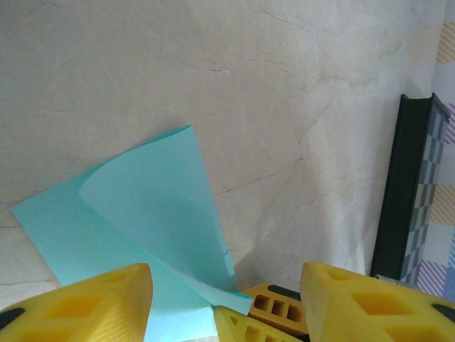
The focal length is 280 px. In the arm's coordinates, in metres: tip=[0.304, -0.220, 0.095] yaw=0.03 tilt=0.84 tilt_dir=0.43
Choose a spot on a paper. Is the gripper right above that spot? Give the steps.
Paper: at (141, 206)
Going straight down, the gripper lands at: (120, 224)
Offset right in the image ≈ 0.012 m
Offset up in the image ≈ 0.008 m
Image right, in the arm's axes = (cos(yaw), sin(yaw)) = (cos(0.03), sin(0.03)) = (1.000, 0.030)
Image up, in the arm's axes = (-sin(yaw), cos(yaw)) = (-0.030, 1.000)
Move = offset right × image right + offset up × image up = 0.012 × (1.000, 0.030) + 0.008 × (-0.030, 1.000) = (0.012, 0.008) m
Goal = tip + move = (0.304, -0.220) + (0.012, 0.008) = (0.316, -0.212) m
Distance to move = √(0.012² + 0.008²) = 0.014 m
Lined up (within 0.02 m)? 0.014 < 0.02, so yes
